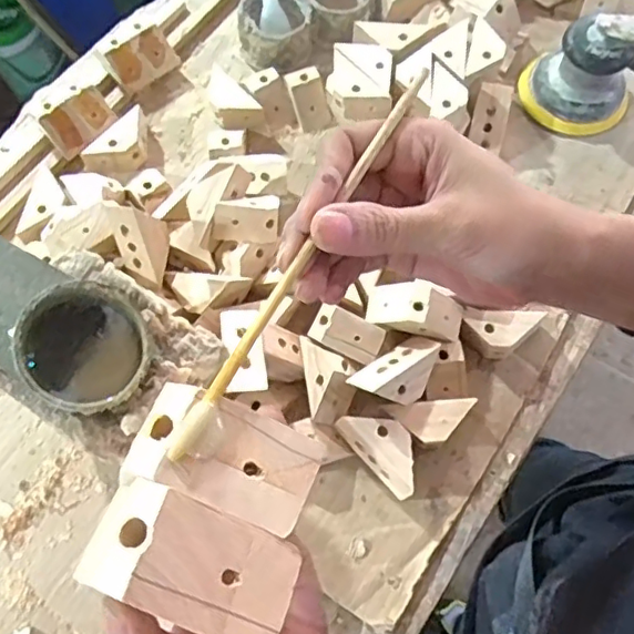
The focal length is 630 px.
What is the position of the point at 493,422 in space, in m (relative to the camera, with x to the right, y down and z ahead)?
(0.160, 0.096, 0.576)

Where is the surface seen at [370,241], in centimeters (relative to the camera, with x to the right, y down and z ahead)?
(2.1, -3.0, 24.8)

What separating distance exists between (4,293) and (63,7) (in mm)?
1360

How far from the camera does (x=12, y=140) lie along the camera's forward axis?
725 millimetres

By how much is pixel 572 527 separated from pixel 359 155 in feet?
0.984

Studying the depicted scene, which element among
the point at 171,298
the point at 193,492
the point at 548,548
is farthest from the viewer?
the point at 171,298

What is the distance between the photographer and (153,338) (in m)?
0.468

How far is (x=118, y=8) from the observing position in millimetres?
1681

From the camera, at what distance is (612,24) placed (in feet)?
2.050

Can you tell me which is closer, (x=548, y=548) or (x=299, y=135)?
(x=548, y=548)

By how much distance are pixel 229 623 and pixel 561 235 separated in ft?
0.642

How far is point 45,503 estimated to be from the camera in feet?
1.840

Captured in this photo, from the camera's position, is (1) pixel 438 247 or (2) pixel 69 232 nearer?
(1) pixel 438 247

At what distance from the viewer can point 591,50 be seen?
0.635 meters

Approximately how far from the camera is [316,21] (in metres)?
0.727

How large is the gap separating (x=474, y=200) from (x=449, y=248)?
22mm

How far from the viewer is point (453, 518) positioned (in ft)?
1.789

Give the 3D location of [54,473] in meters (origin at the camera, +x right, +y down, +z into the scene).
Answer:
(-0.236, 0.141, 0.571)

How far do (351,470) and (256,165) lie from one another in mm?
318

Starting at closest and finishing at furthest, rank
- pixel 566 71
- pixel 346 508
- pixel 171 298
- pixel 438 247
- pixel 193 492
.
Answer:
1. pixel 193 492
2. pixel 438 247
3. pixel 346 508
4. pixel 171 298
5. pixel 566 71

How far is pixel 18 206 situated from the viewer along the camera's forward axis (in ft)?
2.155

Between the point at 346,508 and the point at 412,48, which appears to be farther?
the point at 412,48

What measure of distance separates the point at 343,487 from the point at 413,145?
363 mm
